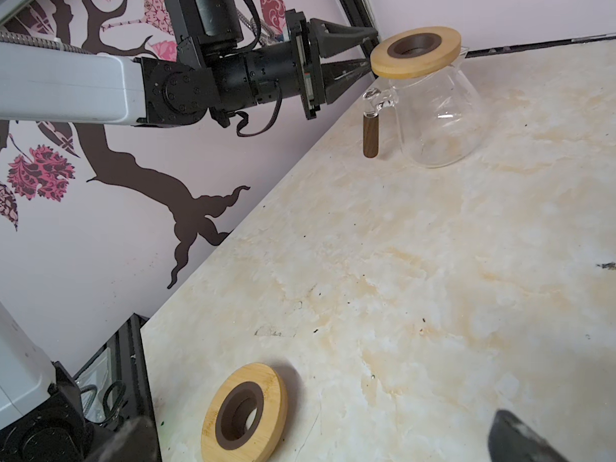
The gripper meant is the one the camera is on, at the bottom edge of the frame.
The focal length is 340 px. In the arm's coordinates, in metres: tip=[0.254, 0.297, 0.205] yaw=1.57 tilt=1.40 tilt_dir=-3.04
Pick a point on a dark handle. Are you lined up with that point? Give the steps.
Dark handle: pixel (369, 125)
Spot straight below the gripper: below the picture
Error right in the picture ≈ 0.025 m
Error up in the picture ≈ 0.406 m
Picture right, in the arm's axes = (cos(yaw), sin(yaw)) = (cos(1.57), sin(1.57)) = (0.001, 1.000)
Picture up, in the arm's axes = (-sin(yaw), cos(yaw)) = (-1.000, 0.001)
Move = error right × picture right + error up × picture up = 0.025 × (0.001, 1.000) + 0.406 × (-1.000, 0.001) = (-0.406, 0.025) m
Target = tip + move = (0.254, 0.297) + (-0.406, 0.025) = (-0.152, 0.322) m
Length of the move = √((-0.406)² + 0.025²) = 0.407 m
Lined up (within 0.02 m)? 0.407 ≥ 0.02, so no
